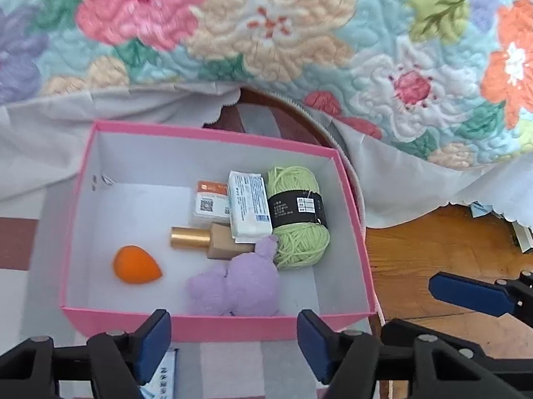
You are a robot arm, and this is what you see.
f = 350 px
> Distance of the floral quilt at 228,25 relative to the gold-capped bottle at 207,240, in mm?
~233 mm
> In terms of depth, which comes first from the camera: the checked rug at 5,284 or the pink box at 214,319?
The pink box is closest.
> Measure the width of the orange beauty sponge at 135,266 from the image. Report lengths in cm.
I'd estimate 5.0 cm.
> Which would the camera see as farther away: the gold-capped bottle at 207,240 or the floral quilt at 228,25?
The gold-capped bottle, by depth.
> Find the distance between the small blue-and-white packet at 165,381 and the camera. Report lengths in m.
0.318 m, roughly.
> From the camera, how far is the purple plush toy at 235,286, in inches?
Maybe 14.1 in.
